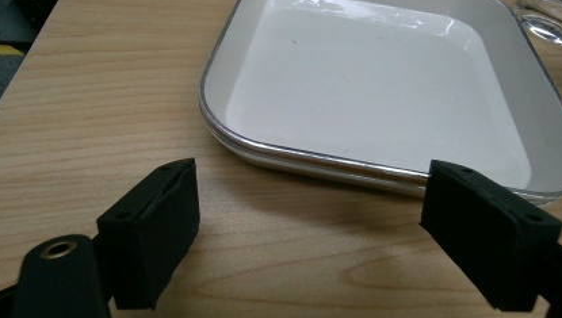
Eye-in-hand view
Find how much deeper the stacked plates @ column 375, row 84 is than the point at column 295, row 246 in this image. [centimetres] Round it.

5 cm

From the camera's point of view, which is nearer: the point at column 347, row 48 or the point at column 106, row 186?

The point at column 106, row 186

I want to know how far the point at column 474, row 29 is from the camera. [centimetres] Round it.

18 cm

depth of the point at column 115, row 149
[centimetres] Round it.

12 cm

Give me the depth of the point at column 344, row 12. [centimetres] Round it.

19 cm

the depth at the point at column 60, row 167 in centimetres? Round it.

11 cm

